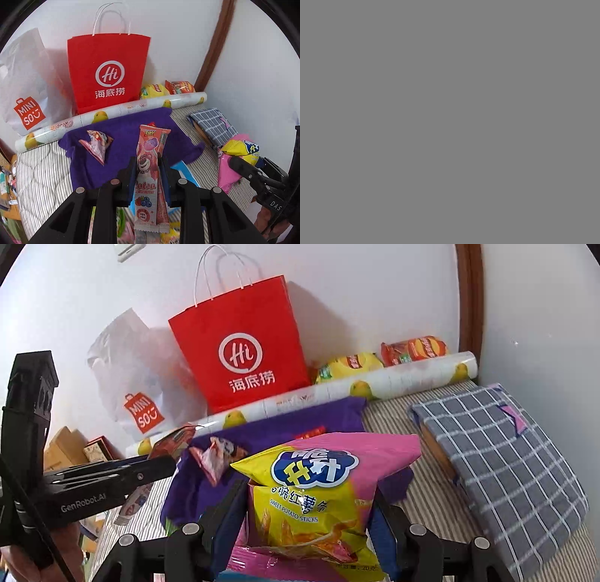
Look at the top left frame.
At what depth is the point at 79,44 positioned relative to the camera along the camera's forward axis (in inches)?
6.89

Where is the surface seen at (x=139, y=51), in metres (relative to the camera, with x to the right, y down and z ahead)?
(-0.026, -0.222, 0.268)

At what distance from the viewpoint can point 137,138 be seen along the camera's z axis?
344mm

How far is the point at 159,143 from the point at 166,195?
59 mm

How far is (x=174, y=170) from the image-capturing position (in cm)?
9.2

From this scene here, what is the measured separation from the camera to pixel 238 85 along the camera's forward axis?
452mm

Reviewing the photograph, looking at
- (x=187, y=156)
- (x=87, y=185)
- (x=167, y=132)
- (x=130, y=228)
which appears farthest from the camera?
(x=187, y=156)

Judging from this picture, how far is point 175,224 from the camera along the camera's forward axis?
190 millimetres

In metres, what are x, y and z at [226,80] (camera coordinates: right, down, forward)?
(0.459, -0.293, 0.511)

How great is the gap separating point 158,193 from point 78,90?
0.321 meters

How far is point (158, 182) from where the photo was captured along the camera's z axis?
101 mm

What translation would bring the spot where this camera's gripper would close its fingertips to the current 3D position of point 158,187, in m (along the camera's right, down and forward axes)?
(0.009, 0.018, -0.033)

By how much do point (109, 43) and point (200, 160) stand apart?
16.91 inches

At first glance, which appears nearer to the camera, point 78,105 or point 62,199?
point 62,199

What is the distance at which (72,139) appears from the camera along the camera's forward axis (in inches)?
10.51

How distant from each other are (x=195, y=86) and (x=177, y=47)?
0.339m

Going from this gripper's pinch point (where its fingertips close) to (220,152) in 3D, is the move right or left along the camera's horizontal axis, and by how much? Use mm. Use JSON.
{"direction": "right", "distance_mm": 104}

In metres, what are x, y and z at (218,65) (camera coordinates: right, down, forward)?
(0.427, -0.391, 0.518)

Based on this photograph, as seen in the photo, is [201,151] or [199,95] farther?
[199,95]

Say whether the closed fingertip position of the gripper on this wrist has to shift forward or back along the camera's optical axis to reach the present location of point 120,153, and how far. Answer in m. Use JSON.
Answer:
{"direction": "forward", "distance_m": 0.170}

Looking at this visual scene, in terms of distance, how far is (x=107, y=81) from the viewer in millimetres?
297

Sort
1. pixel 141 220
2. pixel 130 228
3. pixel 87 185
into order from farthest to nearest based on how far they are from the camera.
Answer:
pixel 87 185 > pixel 130 228 > pixel 141 220

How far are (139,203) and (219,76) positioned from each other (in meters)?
0.746

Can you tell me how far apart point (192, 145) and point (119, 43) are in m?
0.351

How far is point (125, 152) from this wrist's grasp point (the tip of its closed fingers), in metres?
0.187

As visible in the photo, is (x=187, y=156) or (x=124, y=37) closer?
(x=124, y=37)

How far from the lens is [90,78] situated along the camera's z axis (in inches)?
10.36
